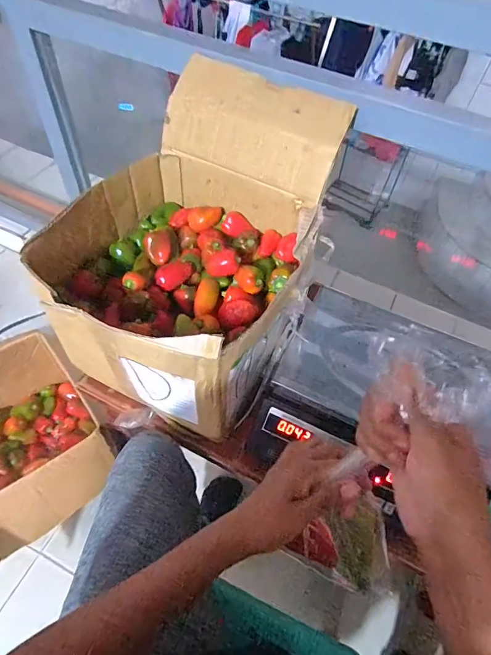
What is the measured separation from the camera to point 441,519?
247 millimetres

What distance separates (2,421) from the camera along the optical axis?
100.5 cm

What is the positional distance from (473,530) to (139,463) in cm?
42.4

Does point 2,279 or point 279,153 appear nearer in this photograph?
point 279,153

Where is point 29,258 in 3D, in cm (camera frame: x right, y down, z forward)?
(-28.4, -9.2, 52.1)

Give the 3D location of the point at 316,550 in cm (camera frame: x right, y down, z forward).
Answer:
(7.4, 23.2, 41.1)

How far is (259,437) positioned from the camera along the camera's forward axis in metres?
0.640

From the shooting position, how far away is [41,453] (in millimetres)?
979

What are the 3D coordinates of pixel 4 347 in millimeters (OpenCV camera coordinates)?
(-559, 47, 917)

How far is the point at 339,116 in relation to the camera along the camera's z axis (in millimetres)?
567

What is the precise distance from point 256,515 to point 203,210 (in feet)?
1.632

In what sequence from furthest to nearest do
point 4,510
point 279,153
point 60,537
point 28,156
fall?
1. point 28,156
2. point 60,537
3. point 4,510
4. point 279,153

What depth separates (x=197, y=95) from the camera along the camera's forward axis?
0.623m

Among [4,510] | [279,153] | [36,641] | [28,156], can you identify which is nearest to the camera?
[36,641]

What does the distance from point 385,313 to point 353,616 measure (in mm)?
681

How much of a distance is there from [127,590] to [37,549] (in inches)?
29.13

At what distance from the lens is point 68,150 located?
0.960 m

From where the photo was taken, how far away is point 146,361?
50.2 cm

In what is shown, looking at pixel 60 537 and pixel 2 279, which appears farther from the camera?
pixel 2 279

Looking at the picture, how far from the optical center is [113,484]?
533 mm

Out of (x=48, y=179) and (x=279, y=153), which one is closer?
(x=279, y=153)

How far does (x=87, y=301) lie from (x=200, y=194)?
283mm

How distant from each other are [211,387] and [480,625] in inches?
13.40
